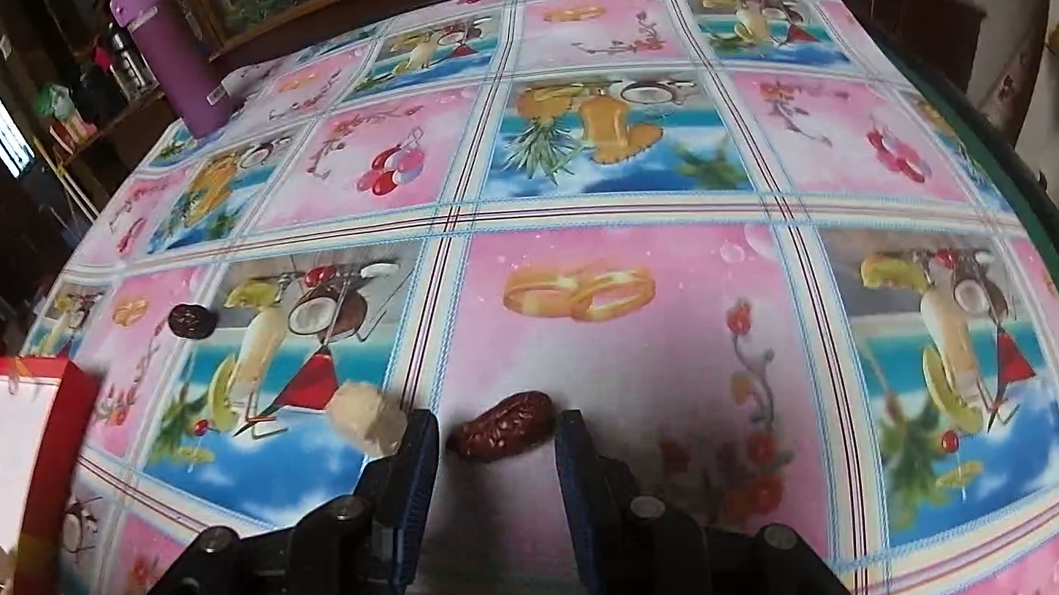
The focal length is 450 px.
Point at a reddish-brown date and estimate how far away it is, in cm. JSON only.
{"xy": [505, 436], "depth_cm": 12.0}
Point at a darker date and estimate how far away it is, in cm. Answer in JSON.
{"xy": [190, 319], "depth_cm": 18.5}
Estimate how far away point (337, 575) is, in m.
0.059
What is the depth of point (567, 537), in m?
0.110
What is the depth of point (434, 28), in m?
0.364
